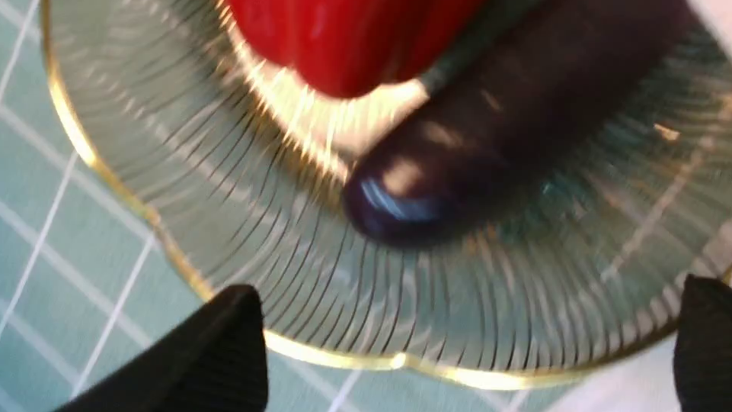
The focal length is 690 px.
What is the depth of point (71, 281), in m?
0.259
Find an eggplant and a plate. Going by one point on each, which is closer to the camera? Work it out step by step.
Eggplant: pixel (506, 124), depth ≈ 15.8 cm
Plate: pixel (369, 291), depth ≈ 20.1 cm
Depths: 15.8 < 20.1
Answer: eggplant
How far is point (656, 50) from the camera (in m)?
0.155
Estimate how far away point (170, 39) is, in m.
0.213
